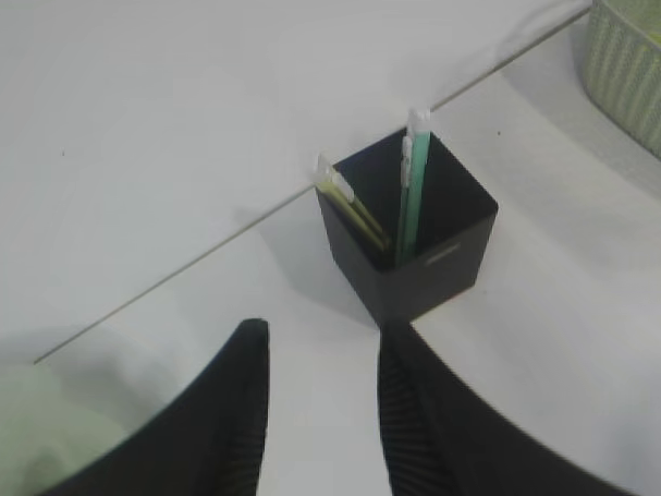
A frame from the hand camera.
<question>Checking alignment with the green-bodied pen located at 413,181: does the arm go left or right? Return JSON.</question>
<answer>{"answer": "right"}</answer>
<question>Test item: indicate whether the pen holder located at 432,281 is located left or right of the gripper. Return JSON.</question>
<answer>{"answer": "right"}</answer>
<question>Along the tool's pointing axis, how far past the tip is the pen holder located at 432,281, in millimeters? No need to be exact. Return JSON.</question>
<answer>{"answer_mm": 170}</answer>
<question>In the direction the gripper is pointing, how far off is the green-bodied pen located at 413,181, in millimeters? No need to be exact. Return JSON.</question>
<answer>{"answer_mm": 194}</answer>
